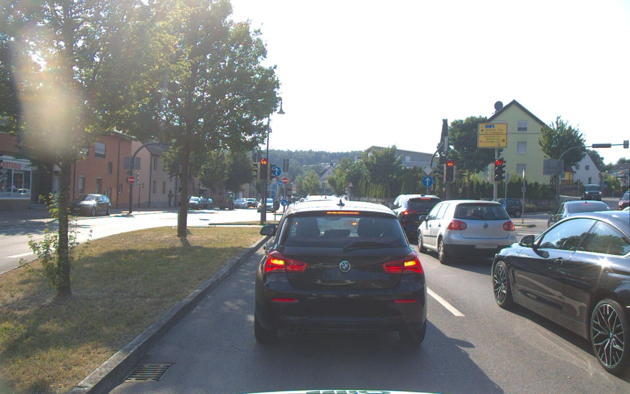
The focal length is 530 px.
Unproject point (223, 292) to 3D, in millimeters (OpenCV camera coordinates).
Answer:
(-1519, 1488, 8364)

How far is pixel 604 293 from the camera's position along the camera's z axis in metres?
5.03

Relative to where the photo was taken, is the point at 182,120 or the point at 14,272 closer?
the point at 14,272

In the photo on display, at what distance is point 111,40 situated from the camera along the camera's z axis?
5.62 meters

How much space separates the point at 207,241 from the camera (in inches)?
647

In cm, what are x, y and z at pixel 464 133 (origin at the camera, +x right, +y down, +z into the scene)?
(1445, -574, 5323)

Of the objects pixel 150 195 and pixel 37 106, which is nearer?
pixel 37 106

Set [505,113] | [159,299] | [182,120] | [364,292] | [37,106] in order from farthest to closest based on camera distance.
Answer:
[505,113], [182,120], [159,299], [37,106], [364,292]

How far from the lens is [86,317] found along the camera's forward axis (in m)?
5.95

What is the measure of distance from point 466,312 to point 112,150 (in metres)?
49.3

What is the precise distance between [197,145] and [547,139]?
170 ft

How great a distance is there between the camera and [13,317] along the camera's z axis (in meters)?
5.90

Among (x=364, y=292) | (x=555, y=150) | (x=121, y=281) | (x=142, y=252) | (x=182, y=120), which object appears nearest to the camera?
(x=364, y=292)

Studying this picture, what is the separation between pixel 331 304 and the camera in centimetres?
477

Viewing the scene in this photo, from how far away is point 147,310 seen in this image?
636cm

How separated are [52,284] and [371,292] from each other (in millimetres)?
5493

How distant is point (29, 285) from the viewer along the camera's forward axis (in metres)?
7.86

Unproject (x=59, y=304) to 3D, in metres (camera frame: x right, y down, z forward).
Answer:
(-3.19, 1.29, 6.49)

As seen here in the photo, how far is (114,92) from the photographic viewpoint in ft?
20.8

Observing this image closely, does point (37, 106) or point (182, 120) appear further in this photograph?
point (182, 120)

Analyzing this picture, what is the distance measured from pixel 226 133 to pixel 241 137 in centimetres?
46

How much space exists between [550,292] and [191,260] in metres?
7.10

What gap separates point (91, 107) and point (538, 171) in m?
68.9
